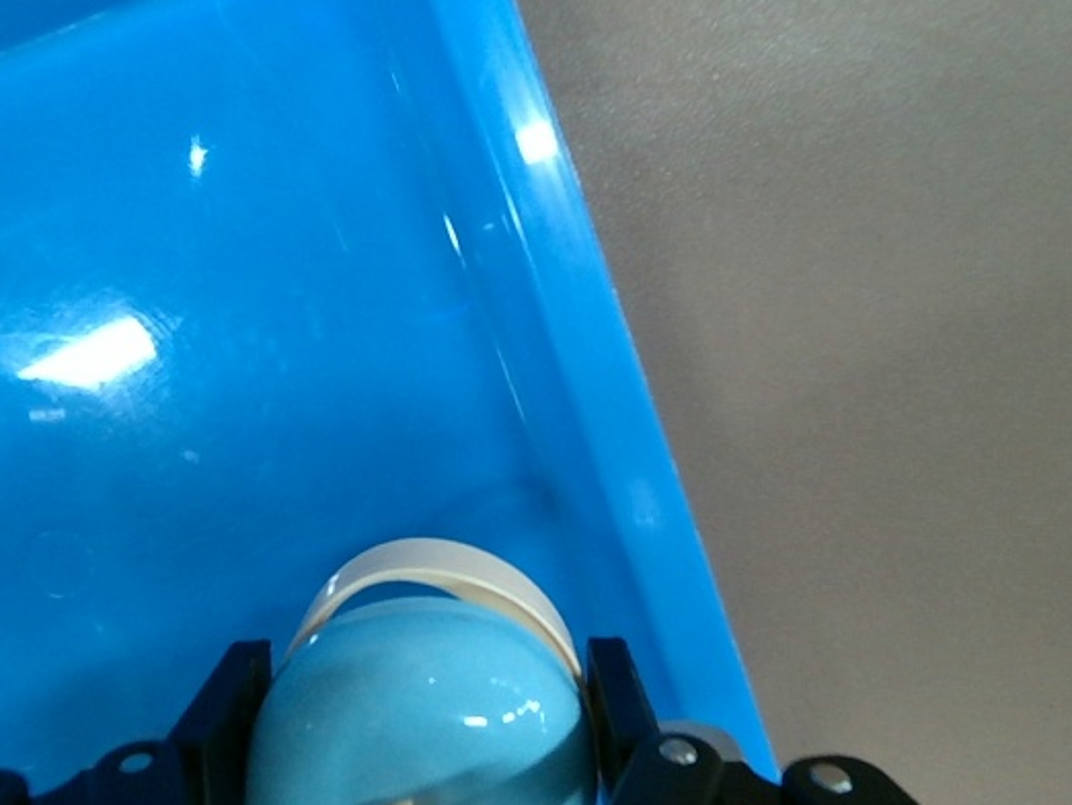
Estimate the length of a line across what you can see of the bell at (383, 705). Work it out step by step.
Actual size ≈ 5.2 cm
Edge pixels: (263, 705), (584, 705)
Size in the image = 584 - 263 = 321 px
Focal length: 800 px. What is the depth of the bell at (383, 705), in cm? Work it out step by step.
Distance = focal length * actual size / size in the image = 800 * 5.2 / 321 = 13.0 cm
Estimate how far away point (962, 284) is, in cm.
18.2
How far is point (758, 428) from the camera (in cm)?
18.5
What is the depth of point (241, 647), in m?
0.151
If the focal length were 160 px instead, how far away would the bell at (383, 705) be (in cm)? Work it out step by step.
Distance = focal length * actual size / size in the image = 160 * 5.2 / 321 = 2.6 cm
